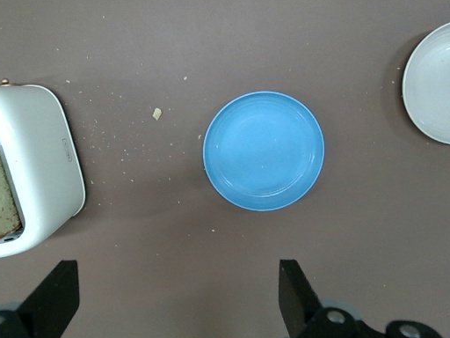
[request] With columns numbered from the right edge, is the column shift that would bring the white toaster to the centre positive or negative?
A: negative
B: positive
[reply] A
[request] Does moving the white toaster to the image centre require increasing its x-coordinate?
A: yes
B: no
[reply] A
